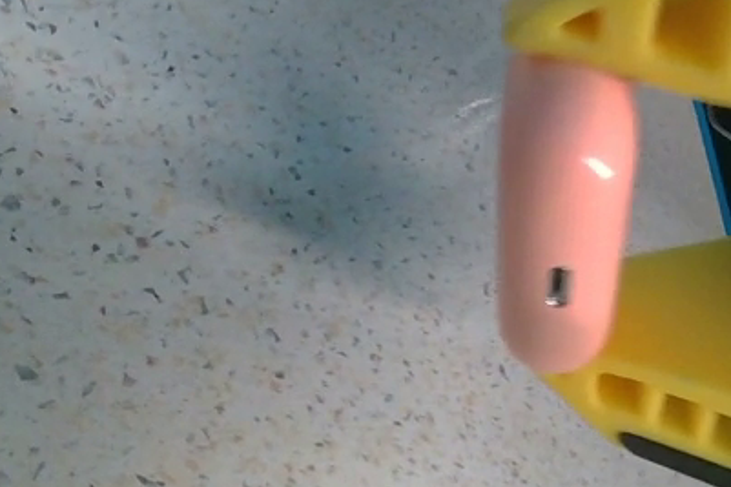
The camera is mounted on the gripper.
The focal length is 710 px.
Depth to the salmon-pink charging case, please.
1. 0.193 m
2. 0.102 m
2
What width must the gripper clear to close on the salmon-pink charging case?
0.020 m
